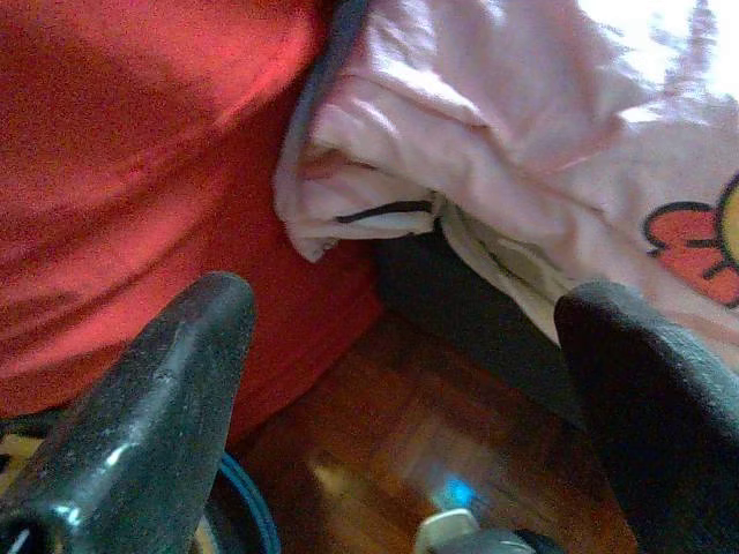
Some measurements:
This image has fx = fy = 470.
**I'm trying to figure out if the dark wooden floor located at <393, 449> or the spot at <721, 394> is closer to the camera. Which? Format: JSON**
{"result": "spot at <721, 394>"}

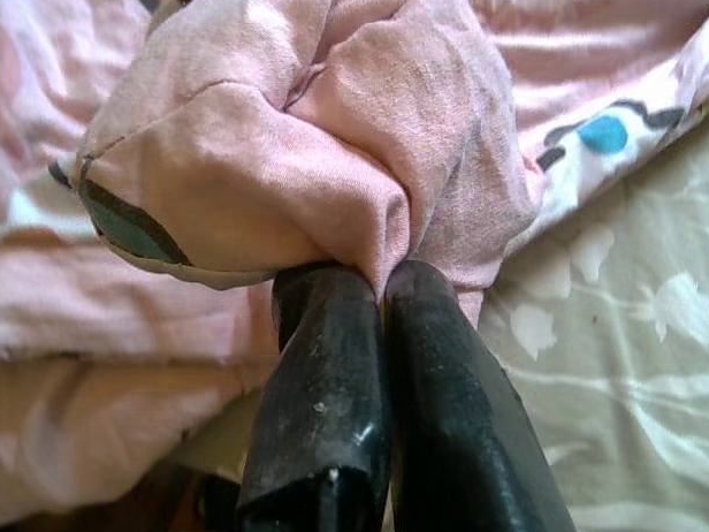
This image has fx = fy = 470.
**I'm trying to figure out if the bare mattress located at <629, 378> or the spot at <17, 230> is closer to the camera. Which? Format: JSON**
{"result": "spot at <17, 230>"}

